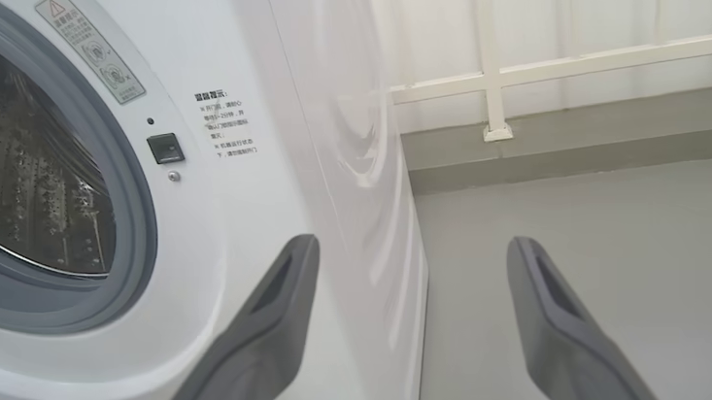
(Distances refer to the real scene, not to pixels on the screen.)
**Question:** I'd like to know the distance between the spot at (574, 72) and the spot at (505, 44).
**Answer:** Roughly 188 mm

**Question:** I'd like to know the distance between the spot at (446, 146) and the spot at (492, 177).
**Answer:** Roughly 175 mm

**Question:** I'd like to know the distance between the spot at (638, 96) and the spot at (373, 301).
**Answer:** Roughly 1119 mm

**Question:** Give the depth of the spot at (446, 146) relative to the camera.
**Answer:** Roughly 1294 mm

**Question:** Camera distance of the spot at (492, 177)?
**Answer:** Roughly 1180 mm

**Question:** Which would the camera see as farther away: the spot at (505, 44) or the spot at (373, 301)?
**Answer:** The spot at (505, 44)

